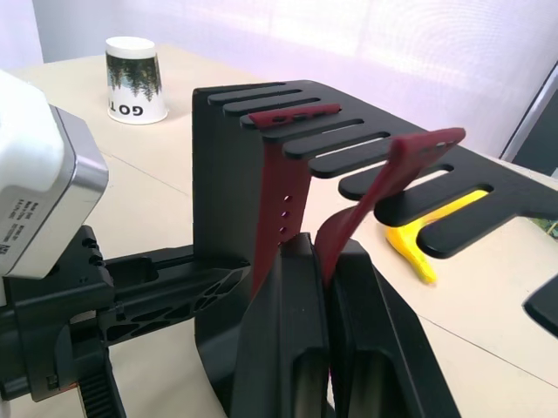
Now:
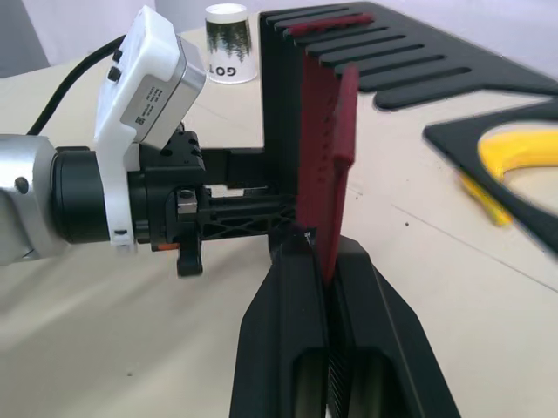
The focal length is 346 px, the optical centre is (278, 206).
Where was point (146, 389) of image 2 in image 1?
out of view
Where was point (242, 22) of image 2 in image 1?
[151, 59]
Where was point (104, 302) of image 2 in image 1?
out of view
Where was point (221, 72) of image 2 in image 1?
[126, 111]
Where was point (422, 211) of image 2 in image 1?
hidden
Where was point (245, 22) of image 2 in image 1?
[154, 59]
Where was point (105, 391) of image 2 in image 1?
out of view
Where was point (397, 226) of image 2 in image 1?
hidden
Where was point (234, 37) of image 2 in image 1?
[141, 75]
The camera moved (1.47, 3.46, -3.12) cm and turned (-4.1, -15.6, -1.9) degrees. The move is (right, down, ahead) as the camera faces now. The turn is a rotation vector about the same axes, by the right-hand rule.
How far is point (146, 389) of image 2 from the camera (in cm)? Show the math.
Match in image 1: out of view, so can't triangulate
Depth by eye ≈ 18.8 cm
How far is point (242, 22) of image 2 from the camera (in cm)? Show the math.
Match in image 1: (151, 59)
Lens distortion: small
With the camera's turn undone = (151, 59) rotated by (4.1, 15.6, 1.9) degrees = (253, 36)
Parallax in y = 36 - 22 = 14 px
Pixels from centre = 36 - 206 = -170 px
Depth = (focal length × move down - pixels from centre × move ahead) / parallax = (346 × 3.46 - (-170) × (-3.12)) / 14 = (1197.16 - 530.4) / 14 = 666.76 / 14 = 47.6 cm
